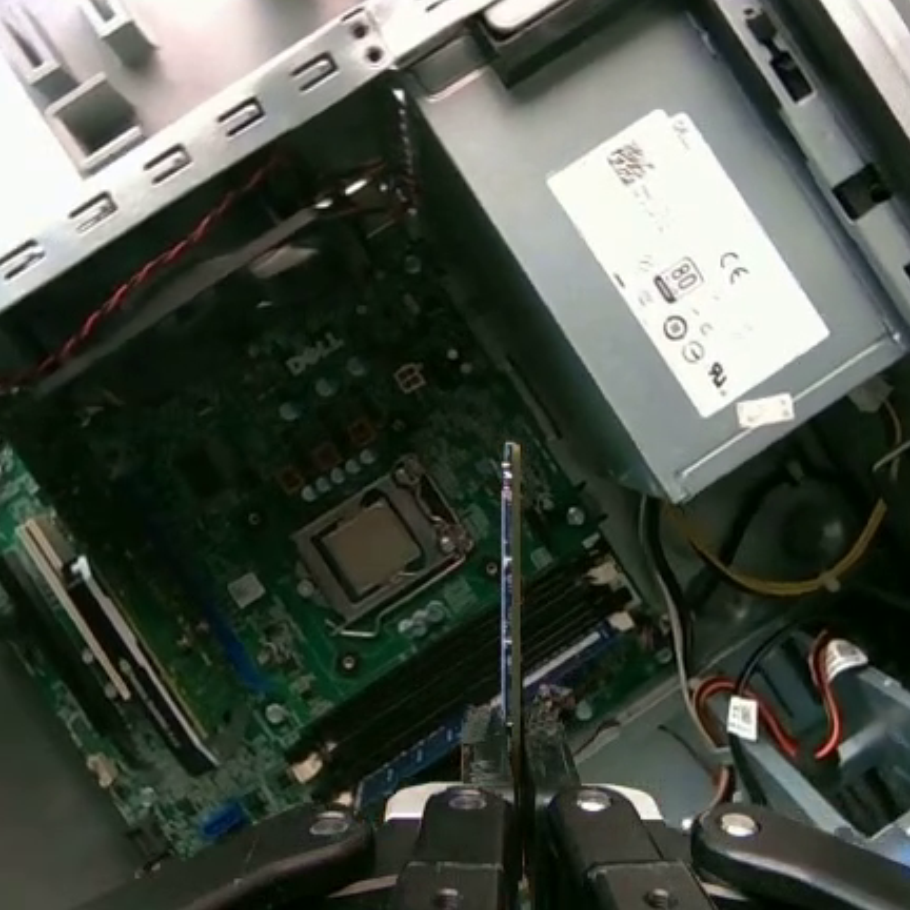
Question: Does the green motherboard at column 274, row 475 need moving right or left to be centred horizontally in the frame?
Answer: right

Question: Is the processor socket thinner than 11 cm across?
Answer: yes

